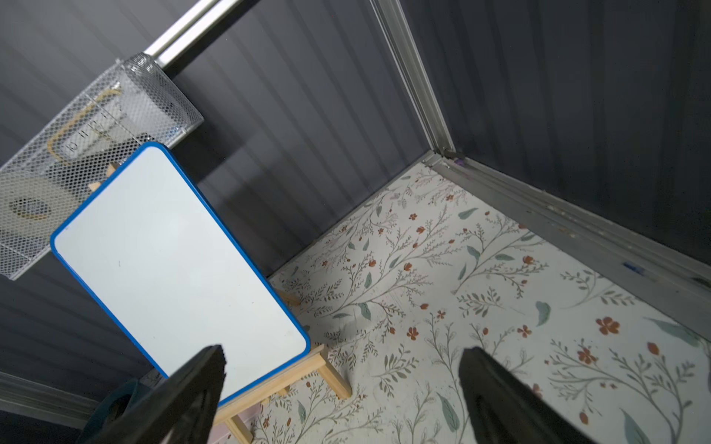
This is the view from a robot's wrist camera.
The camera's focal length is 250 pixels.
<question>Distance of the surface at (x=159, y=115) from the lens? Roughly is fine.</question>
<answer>Close to 39 centimetres.</answer>
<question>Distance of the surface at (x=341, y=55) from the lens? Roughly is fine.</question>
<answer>Close to 51 centimetres.</answer>
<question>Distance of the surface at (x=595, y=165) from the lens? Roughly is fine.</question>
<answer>Close to 30 centimetres.</answer>
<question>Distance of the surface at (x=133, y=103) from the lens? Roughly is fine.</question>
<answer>Close to 38 centimetres.</answer>
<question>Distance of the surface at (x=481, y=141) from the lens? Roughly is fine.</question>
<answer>Close to 49 centimetres.</answer>
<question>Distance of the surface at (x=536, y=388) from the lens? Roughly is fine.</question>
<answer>Close to 24 centimetres.</answer>
